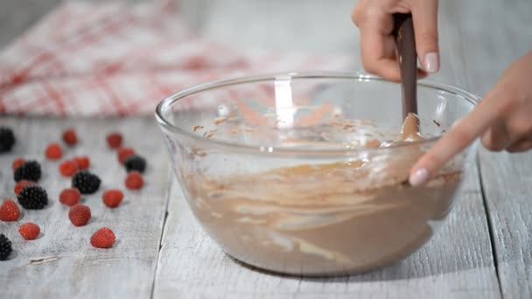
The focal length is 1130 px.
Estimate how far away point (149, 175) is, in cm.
115.0
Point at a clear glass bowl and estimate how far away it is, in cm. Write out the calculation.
Position in the image: (311, 167)
Opposite edges: (171, 156), (460, 180)
Apparent span = sqrt((460 - 171)^2 + (180 - 156)^2) = 290 px
Physical span: about 21.8 cm
Distance from the camera = focal length * physical span / apparent span = 1130 * 21.8 / 290 = 84.9 cm
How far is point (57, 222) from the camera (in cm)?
101.4
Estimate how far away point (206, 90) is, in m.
0.98
